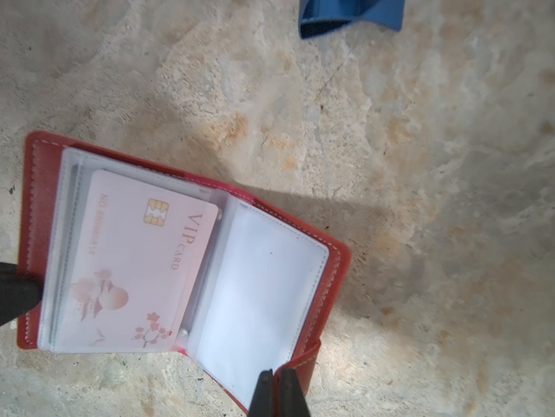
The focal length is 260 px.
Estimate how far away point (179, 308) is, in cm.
15.1
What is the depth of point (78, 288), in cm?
12.9
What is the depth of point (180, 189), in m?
0.127
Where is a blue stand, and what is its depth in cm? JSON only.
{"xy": [353, 12], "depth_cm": 10.7}
